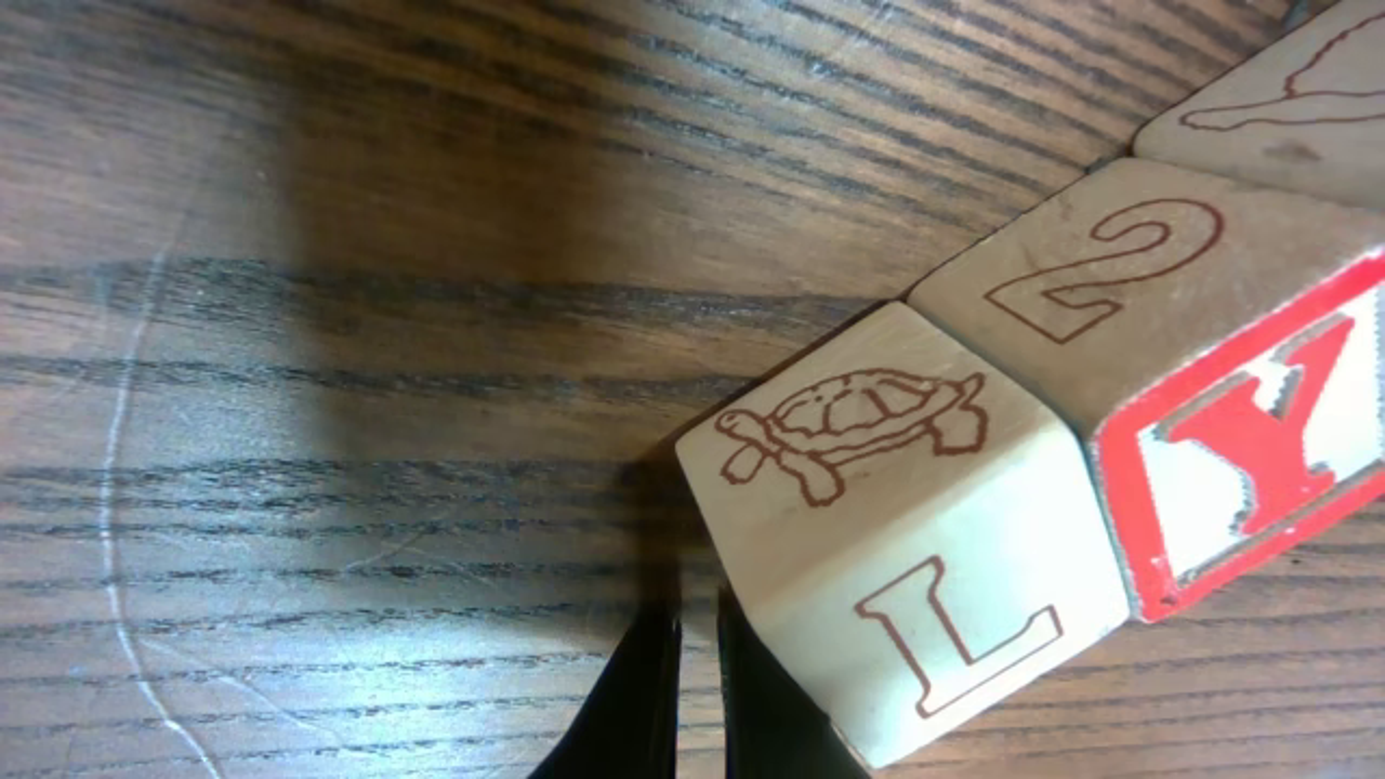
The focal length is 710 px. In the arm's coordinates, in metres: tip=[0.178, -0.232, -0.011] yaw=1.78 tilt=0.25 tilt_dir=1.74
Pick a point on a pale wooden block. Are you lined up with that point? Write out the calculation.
Pale wooden block: pixel (1282, 128)
Going straight down, the gripper lands at: (684, 626)
Error right in the image ≈ 0.059 m
Error up in the image ≈ 0.065 m
Image right, in the arm's axes = (cos(yaw), sin(yaw)) = (cos(1.78), sin(1.78)) = (-0.208, 0.978)
Image up, in the arm's axes = (-sin(yaw), cos(yaw)) = (-0.978, -0.208)
Move = error right · image right + error up · image up = 0.059 · (-0.208, 0.978) + 0.065 · (-0.978, -0.208) = (-0.076, 0.044) m
New position = tip + move = (0.178, -0.232) + (-0.076, 0.044) = (0.102, -0.188) m
Distance to move = √((-0.076)² + 0.044²) = 0.088 m
Lined up (within 0.02 m)? 0.088 ≥ 0.02, so no
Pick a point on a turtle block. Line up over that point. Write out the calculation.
Turtle block: pixel (888, 474)
Going straight down, the gripper lands at: (684, 626)
Error right in the image ≈ 0.014 m
Error up in the image ≈ 0.037 m
Image right, in the arm's axes = (cos(yaw), sin(yaw)) = (cos(1.78), sin(1.78)) = (-0.208, 0.978)
Image up, in the arm's axes = (-sin(yaw), cos(yaw)) = (-0.978, -0.208)
Move = error right · image right + error up · image up = 0.014 · (-0.208, 0.978) + 0.037 · (-0.978, -0.208) = (-0.039, 0.006) m
New position = tip + move = (0.178, -0.232) + (-0.039, 0.006) = (0.139, -0.226) m
Distance to move = √((-0.039)² + 0.006²) = 0.039 m
Lined up before moving (within 0.02 m)? 0.039 ≥ 0.02, so no
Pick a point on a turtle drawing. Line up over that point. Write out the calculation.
Turtle drawing: pixel (868, 410)
Going straight down, the gripper lands at: (684, 626)
Error right in the image ≈ 0.016 m
Error up in the image ≈ 0.040 m
Image right, in the arm's axes = (cos(yaw), sin(yaw)) = (cos(1.78), sin(1.78)) = (-0.208, 0.978)
Image up, in the arm's axes = (-sin(yaw), cos(yaw)) = (-0.978, -0.208)
Move = error right · image right + error up · image up = 0.016 · (-0.208, 0.978) + 0.040 · (-0.978, -0.208) = (-0.042, 0.007) m
New position = tip + move = (0.178, -0.232) + (-0.042, 0.007) = (0.136, -0.225) m
Distance to move = √((-0.042)² + 0.007²) = 0.043 m
Lined up before moving (within 0.02 m)? 0.043 ≥ 0.02, so no
